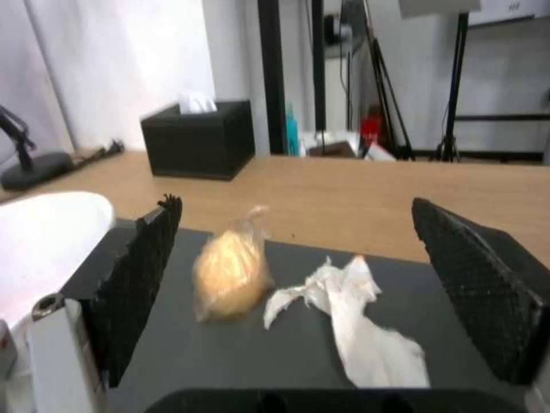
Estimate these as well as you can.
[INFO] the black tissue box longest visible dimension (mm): 222
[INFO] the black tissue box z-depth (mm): 535
